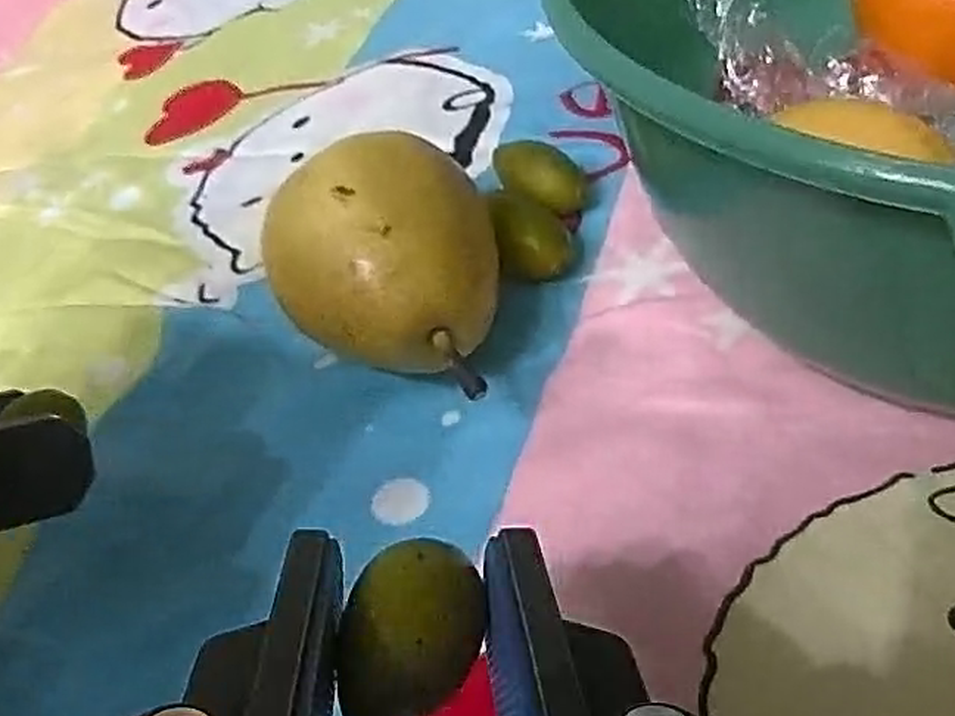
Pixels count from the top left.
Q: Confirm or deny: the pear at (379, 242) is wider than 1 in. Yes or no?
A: yes
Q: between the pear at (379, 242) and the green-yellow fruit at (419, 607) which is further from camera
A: pear
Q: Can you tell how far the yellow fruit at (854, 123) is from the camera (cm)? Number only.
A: 16.1
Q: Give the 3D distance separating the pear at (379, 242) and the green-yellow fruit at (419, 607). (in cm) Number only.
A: 9.6
